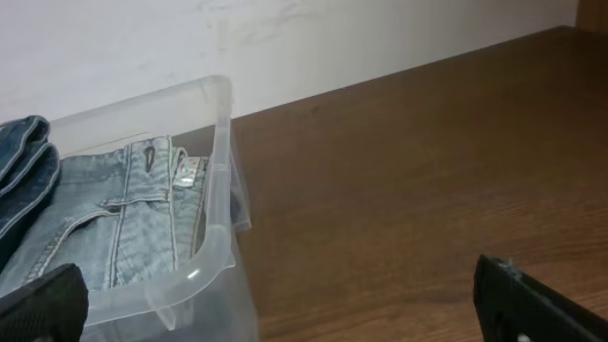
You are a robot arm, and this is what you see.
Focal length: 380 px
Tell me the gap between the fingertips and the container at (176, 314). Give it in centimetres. 10.2
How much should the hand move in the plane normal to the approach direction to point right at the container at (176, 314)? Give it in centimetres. 4.2 left, 7.5 down
